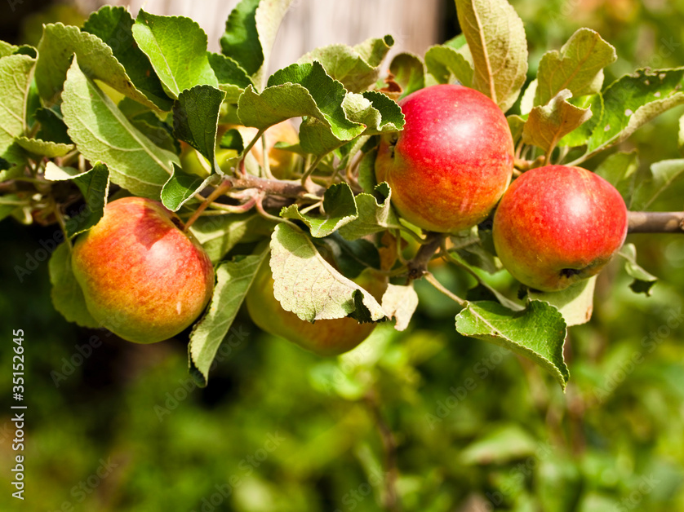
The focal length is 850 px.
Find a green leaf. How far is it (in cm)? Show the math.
Location: (113, 138)
Edges: (65, 81), (160, 192)
Apparent span = √((160 - 65)² + (192 - 81)²) = 146 px
Real span ≈ 7.2 cm
Depth = focal length · real span / apparent span = 850 · 7.2 / 146 = 41.9 cm
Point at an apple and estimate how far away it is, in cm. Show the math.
Location: (448, 158)
Edges: (427, 228), (468, 88)
Apparent span = √((468 - 427)² + (228 - 88)²) = 146 px
Real span ≈ 7.1 cm
Depth = focal length · real span / apparent span = 850 · 7.1 / 146 = 41.3 cm
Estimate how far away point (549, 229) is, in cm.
40.9
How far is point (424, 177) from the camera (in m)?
0.410
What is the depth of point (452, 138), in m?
0.409
